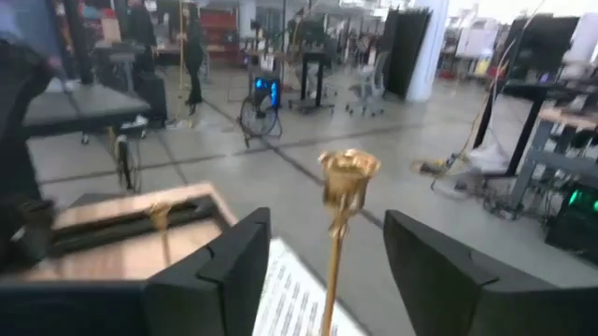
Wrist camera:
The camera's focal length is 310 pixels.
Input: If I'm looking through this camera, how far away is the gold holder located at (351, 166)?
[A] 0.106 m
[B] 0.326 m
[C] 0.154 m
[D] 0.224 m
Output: [C]
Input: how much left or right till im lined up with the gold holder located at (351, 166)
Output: Right: 0.016 m.
